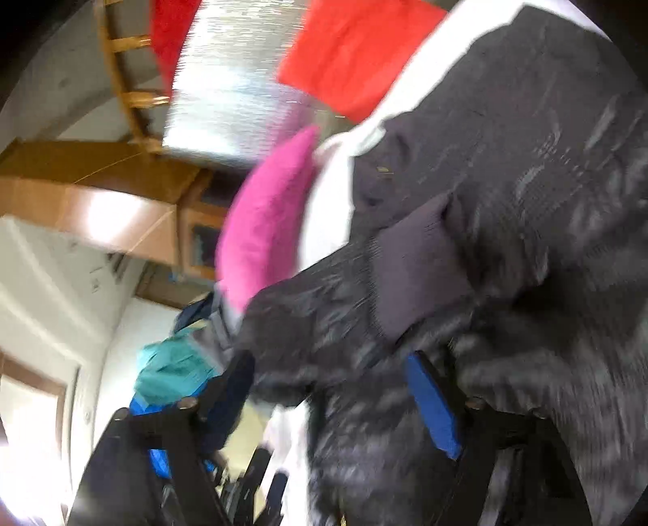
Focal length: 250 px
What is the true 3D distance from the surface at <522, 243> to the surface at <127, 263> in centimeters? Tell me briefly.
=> The estimated distance from the surface at <127, 263> to the surface at <522, 243> is 470 centimeters.
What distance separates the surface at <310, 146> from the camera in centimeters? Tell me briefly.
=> In this image, the depth of the surface at <310, 146> is roughly 37 centimeters.
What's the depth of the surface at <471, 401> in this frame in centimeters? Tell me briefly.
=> The surface at <471, 401> appears at a camera distance of 7 centimeters.
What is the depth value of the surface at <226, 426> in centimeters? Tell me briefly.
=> The surface at <226, 426> is at a depth of 8 centimeters.
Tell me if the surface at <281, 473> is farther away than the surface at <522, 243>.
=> yes
